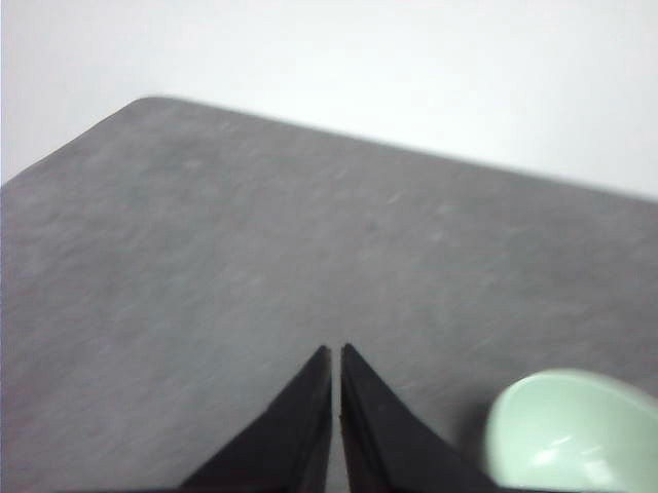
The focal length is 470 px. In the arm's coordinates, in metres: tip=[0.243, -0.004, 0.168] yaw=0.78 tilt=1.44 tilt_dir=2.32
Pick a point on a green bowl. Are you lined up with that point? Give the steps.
Green bowl: at (574, 430)
Going straight down, the gripper lands: below the image
Gap right in the image ≈ 0.175 m
Gap up in the image ≈ 0.108 m
Image right, in the arm's axes = (cos(yaw), sin(yaw)) = (cos(0.78), sin(0.78)) = (0.711, 0.703)
Image up, in the arm's axes = (-sin(yaw), cos(yaw)) = (-0.703, 0.711)
Move = gap right × image right + gap up × image up = 0.175 × (0.711, 0.703) + 0.108 × (-0.703, 0.711) = (0.049, 0.200) m
Goal = tip + move = (0.243, -0.004) + (0.049, 0.200) = (0.292, 0.196) m
Length of the move = √(0.049² + 0.200²) = 0.206 m
Lined up (within 0.02 m)? 0.206 ≥ 0.02, so no
